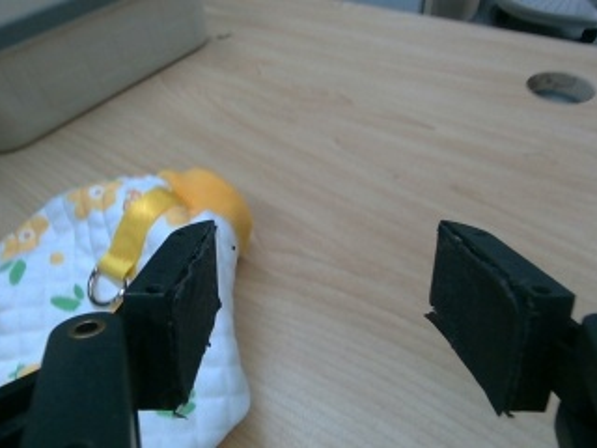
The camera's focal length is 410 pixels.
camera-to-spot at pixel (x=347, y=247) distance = 24 cm
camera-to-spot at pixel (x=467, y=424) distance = 17 cm
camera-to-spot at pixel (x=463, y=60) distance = 37 cm
